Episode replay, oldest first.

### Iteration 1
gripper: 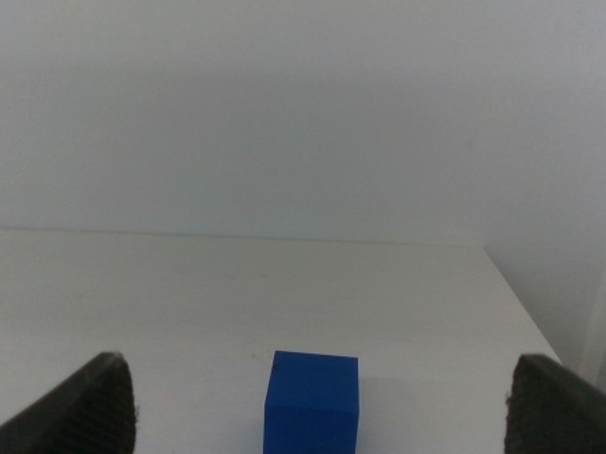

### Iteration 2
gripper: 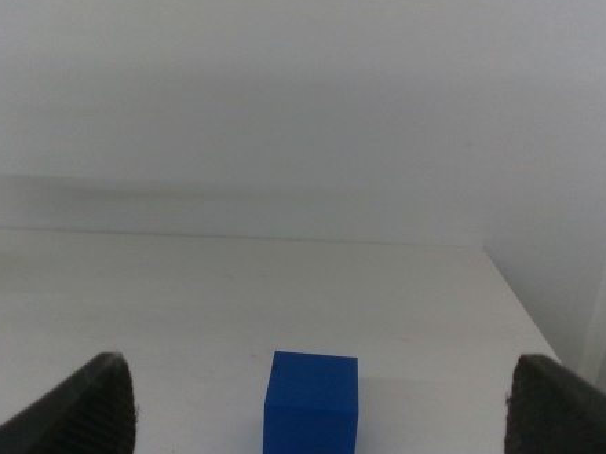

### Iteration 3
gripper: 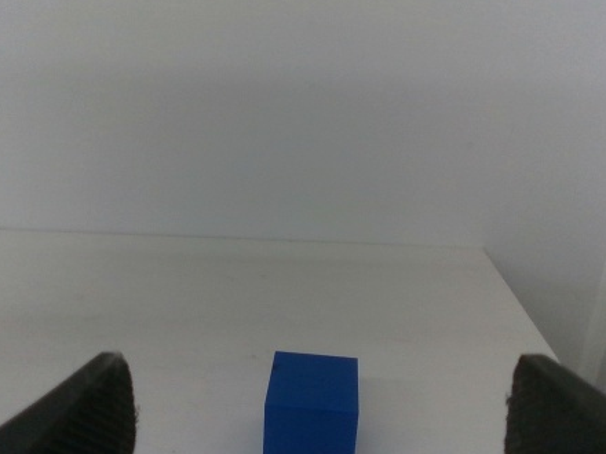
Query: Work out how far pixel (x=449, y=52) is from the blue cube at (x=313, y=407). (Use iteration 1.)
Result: 15.7 inches
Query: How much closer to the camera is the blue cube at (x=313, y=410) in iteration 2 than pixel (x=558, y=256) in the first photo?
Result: 14.1 inches
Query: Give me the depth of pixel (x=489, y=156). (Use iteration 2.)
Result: 25.0 inches
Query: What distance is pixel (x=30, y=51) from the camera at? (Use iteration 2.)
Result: 23.1 inches
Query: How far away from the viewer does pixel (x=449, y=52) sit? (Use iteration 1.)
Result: 23.5 inches
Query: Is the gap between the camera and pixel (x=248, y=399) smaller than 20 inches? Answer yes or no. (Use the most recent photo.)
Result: yes
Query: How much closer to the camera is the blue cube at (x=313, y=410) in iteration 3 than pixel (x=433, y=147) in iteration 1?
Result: 12.1 inches
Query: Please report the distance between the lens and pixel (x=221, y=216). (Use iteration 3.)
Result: 25.8 inches
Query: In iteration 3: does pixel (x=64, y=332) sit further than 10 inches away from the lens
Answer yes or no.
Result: yes
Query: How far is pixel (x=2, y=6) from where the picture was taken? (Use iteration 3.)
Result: 22.5 inches
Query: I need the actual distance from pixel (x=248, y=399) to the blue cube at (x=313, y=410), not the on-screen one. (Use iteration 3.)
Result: 4.0 inches
